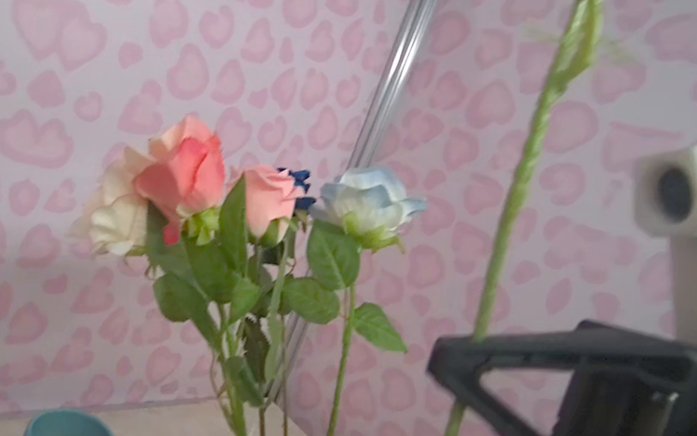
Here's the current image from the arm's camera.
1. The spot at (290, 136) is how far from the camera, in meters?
around 0.895 m
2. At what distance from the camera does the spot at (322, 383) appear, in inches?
around 40.3 in
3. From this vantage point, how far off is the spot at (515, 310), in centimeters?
around 86.5 cm
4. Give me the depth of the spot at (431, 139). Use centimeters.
around 97.8 cm
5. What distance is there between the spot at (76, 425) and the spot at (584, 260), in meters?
around 0.710 m
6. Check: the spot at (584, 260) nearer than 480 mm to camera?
no
